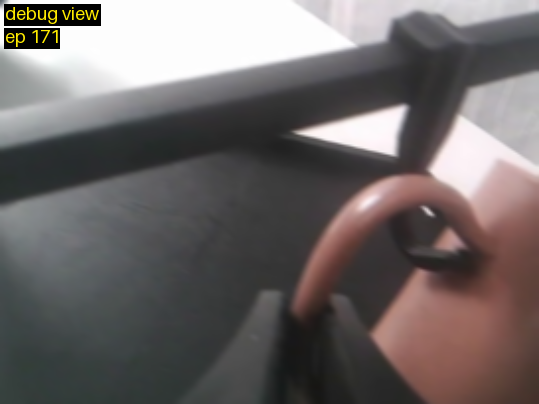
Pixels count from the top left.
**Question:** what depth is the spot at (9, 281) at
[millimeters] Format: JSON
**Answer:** {"result_mm": 252}

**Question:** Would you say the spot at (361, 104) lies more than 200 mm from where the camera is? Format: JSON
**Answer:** {"result": false}

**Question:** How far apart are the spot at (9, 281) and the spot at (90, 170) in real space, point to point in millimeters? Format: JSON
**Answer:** {"result_mm": 192}

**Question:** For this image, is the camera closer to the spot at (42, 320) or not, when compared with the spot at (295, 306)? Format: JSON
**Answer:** {"result": false}

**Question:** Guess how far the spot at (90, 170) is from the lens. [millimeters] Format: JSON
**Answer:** {"result_mm": 84}

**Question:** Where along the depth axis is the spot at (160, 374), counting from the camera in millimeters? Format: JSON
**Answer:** {"result_mm": 220}

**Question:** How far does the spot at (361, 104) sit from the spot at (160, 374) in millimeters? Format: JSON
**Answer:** {"result_mm": 158}

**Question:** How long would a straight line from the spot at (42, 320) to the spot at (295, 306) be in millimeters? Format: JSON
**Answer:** {"result_mm": 164}

